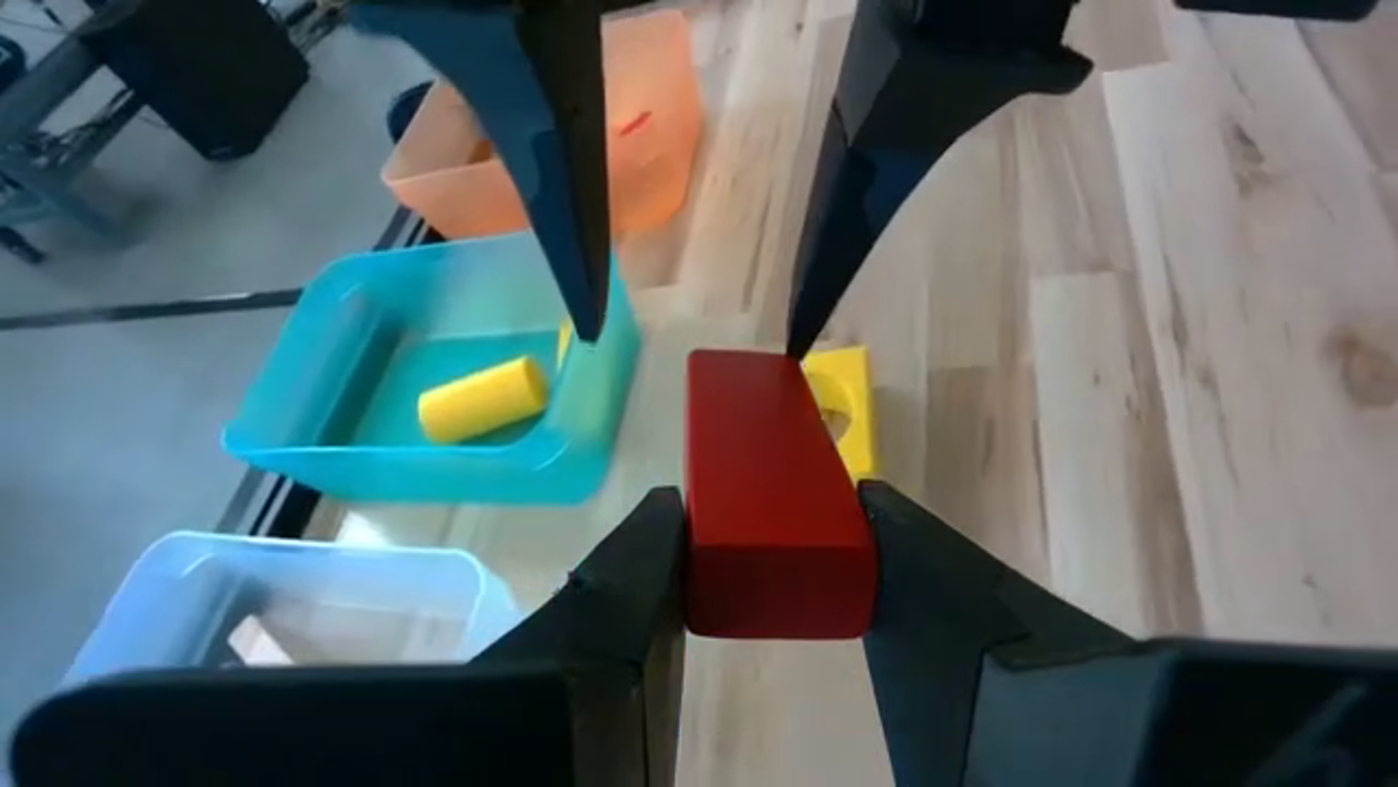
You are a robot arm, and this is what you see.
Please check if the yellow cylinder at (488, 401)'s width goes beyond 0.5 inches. yes
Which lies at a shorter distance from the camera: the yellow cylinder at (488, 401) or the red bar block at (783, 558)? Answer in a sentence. Of the yellow cylinder at (488, 401) and the red bar block at (783, 558), the one in front from the camera's view is the red bar block.
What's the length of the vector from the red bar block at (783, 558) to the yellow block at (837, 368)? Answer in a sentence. In the real scene, the red bar block at (783, 558) and the yellow block at (837, 368) are separated by 8.2 inches, point to point.
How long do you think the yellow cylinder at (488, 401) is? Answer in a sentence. At full length, the yellow cylinder at (488, 401) measures close to 2.6 inches.
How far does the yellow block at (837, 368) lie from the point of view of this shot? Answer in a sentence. From the lens, the yellow block at (837, 368) is about 11.5 inches away.
